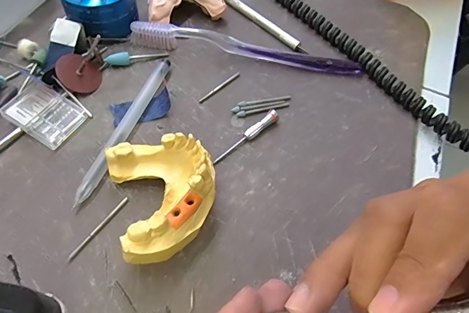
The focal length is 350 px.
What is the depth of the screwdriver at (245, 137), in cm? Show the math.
Opposite edges: (213, 164), (277, 113)
Actual size parallel to the image plane ≈ 5.6 cm
Apparent size = √((277 − 213)² + (164 − 113)²) = 82 px
Depth = focal length × actual size / apparent size = 350 × 5.6 / 82 = 23.9 cm
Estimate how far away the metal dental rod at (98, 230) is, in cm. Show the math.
Opposite edges: (128, 197), (67, 261)
Actual size parallel to the image plane ≈ 5.0 cm
Apparent size = √((128 − 67)² + (261 − 197)²) = 88 px
Depth = focal length × actual size / apparent size = 350 × 5.0 / 88 = 19.9 cm
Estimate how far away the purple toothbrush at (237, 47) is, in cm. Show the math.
Opposite edges: (131, 31), (358, 64)
Actual size parallel to the image plane ≈ 18.7 cm
Apparent size = √((358 − 131)² + (64 − 31)²) = 229 px
Depth = focal length × actual size / apparent size = 350 × 18.7 / 229 = 28.6 cm
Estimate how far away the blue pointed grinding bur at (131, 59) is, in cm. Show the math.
Opposite edges: (105, 57), (166, 57)
Actual size parallel to the image plane ≈ 4.9 cm
Apparent size = 166 − 105 = 61 px
Depth = focal length × actual size / apparent size = 350 × 4.9 / 61 = 28.1 cm
